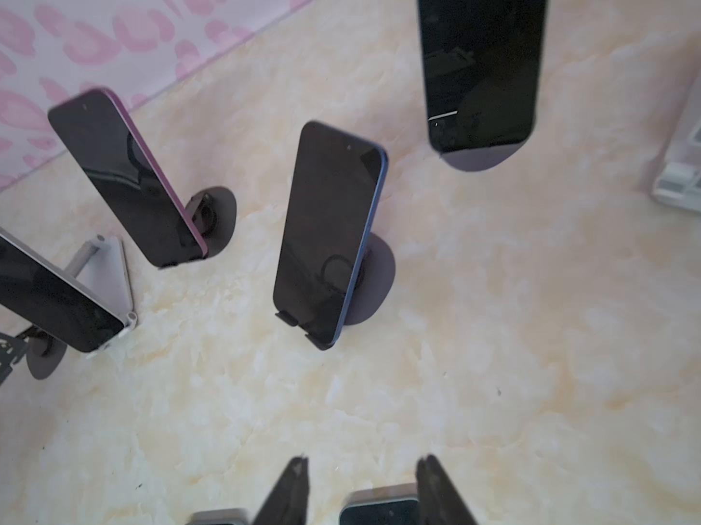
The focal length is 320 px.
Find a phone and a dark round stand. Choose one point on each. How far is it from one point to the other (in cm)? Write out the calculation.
Phone: pixel (91, 121), depth ≈ 26.1 cm
Dark round stand: pixel (213, 205), depth ≈ 37.2 cm
Difference in the image plane ≈ 6.1 cm
Depth difference = 37.2 - 26.1 = 11.1 cm
Total distance = √(difference in the image plane² + depth difference²) = √(6.1² + 11.1²) = 12.7 cm
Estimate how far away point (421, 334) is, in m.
0.261
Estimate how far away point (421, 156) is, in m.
0.294
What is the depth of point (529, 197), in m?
0.254
